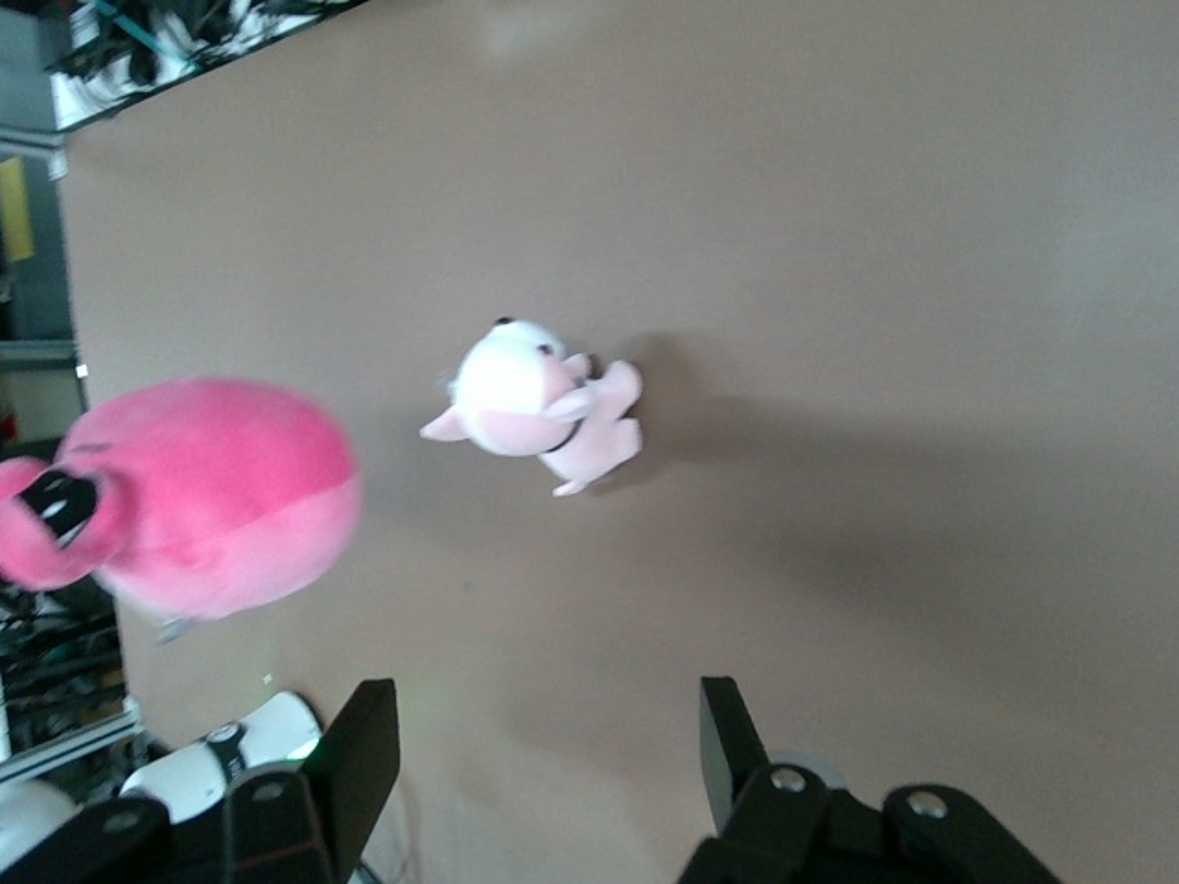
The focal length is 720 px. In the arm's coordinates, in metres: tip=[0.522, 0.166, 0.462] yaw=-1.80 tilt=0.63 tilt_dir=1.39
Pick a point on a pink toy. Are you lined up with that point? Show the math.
Pink toy: pixel (525, 400)
Where the gripper would land if lowered vertically: (938, 447)
Offset right in the picture ≈ -0.275 m
Offset up in the picture ≈ 0.038 m
Picture right, in the arm's axes = (cos(yaw), sin(yaw)) = (cos(-1.80), sin(-1.80)) = (-0.227, -0.974)
Picture up, in the arm's axes = (-sin(yaw), cos(yaw)) = (0.974, -0.227)
Move = offset right * picture right + offset up * picture up = -0.275 * (-0.227, -0.974) + 0.038 * (0.974, -0.227) = (0.099, 0.259) m
New position = tip + move = (0.522, 0.166) + (0.099, 0.259) = (0.621, 0.425) m
Distance to move = sqrt(0.099^2 + 0.259^2) = 0.277 m
Lined up (within 0.02 m)? 0.277 >= 0.02, so no
